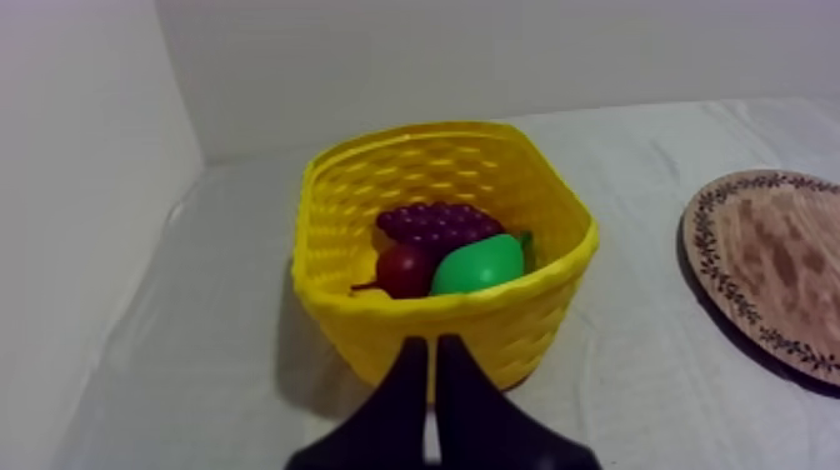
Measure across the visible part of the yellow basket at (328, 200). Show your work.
Physical span: about 18.7 cm
Edge pixels: (293, 251), (590, 257)
Span in pixels = sqrt((590 - 293)^2 + (257 - 251)^2) = 297 px
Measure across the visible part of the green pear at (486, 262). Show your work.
Physical span: about 7.4 cm
Edge pixels: (432, 281), (521, 251)
Span in pixels = sqrt((521 - 432)^2 + (281 - 251)^2) = 94 px
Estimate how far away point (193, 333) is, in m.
0.428
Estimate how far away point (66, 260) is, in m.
0.393
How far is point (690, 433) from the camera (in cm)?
26.3
